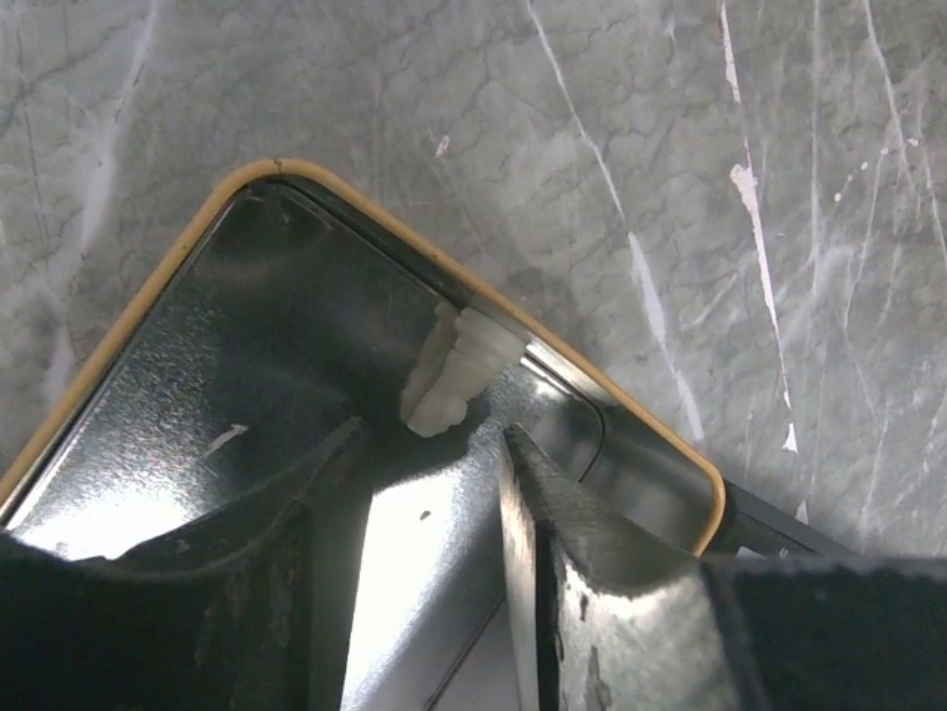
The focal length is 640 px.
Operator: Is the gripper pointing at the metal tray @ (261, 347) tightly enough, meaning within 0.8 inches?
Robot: No.
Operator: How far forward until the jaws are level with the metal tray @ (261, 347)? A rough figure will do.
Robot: 0.01 metres ahead.
